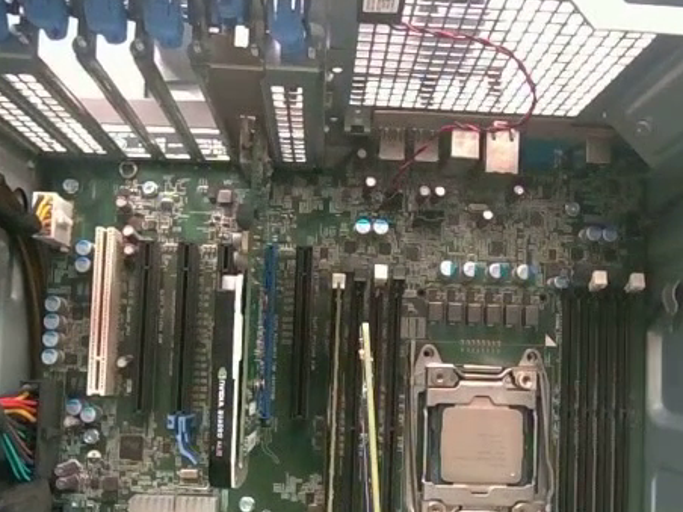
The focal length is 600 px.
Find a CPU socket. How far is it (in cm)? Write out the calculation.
Location: (476, 450)
Endpoints: (408, 442), (549, 444)
Apparent size = sqrt((549 - 408)^2 + (444 - 442)^2) = 141 px
True size: about 7.5 cm
Distance = focal length * true size / apparent size = 600 * 7.5 / 141 = 31.9 cm
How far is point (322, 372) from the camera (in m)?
0.318
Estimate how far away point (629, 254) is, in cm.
32.7
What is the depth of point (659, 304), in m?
0.318
